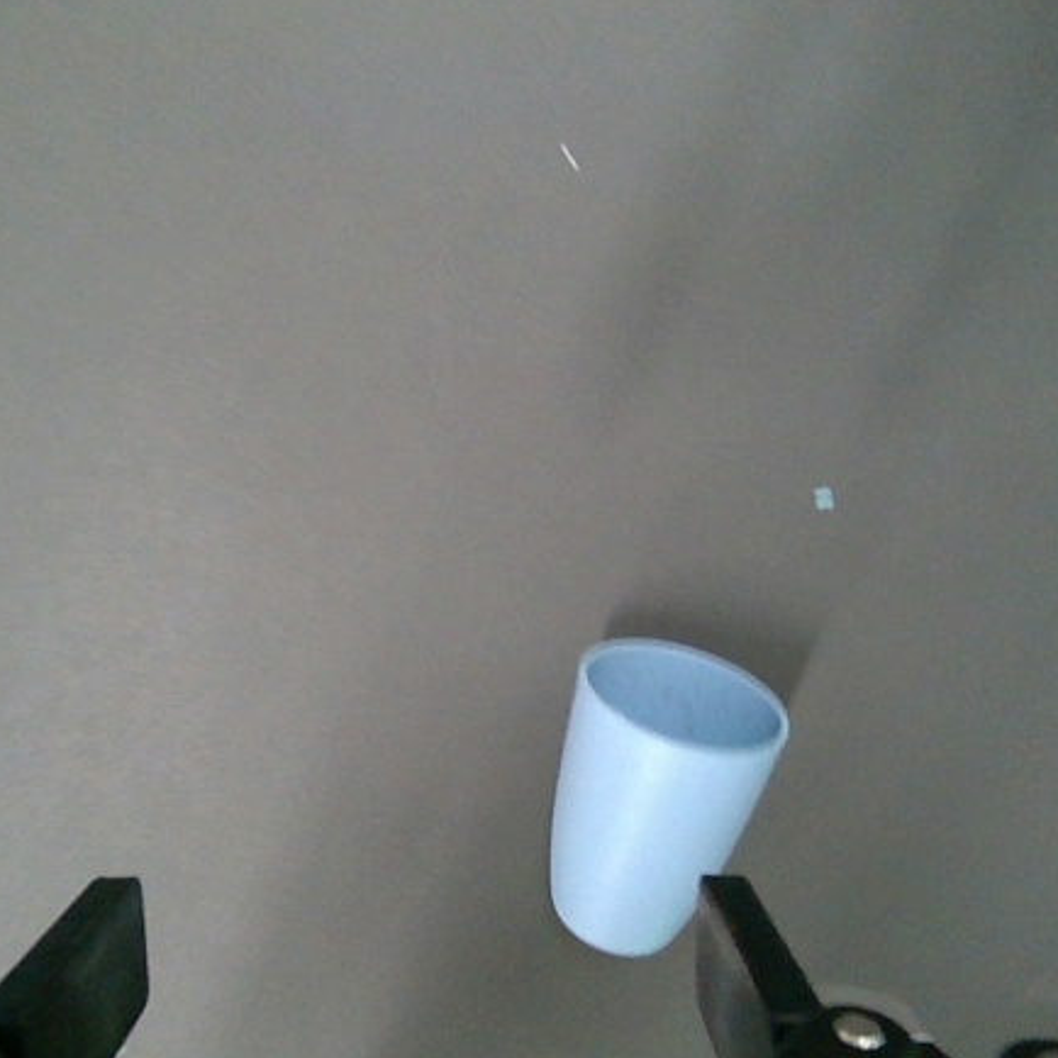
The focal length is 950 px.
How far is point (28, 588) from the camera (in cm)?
38.0
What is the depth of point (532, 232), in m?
0.340
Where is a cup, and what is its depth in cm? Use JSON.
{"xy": [659, 793], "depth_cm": 31.2}
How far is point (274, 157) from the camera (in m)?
0.333
